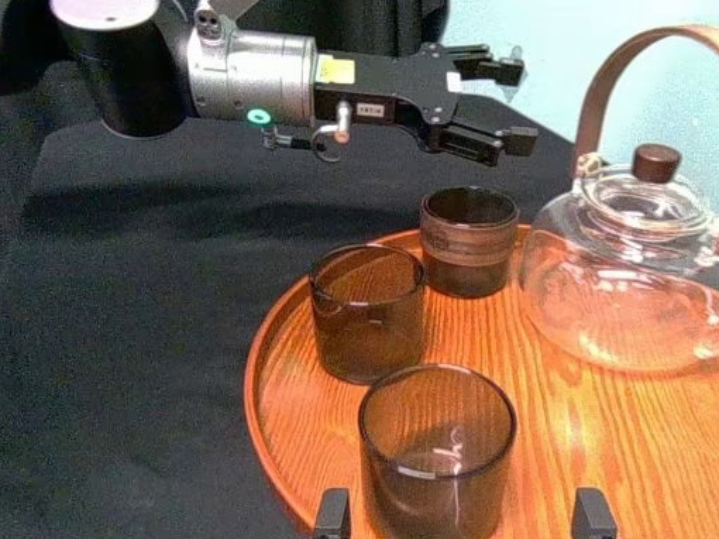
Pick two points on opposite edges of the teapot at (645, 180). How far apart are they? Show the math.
Actual size ≈ 19.0 cm
Edge pixels: (619, 48), (682, 367)
Apparent size = √((682 − 619)² + (367 − 48)²) = 325 px
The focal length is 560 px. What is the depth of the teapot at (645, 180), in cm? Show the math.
Depth = focal length × actual size ÷ apparent size = 560 × 19.0 ÷ 325 = 32.7 cm
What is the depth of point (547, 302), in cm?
35.2
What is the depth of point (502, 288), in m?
0.42
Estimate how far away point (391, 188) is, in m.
0.57
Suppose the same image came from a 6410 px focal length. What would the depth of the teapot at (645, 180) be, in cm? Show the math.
Depth = focal length × actual size ÷ apparent size = 6410 × 19.0 ÷ 325 = 374.7 cm
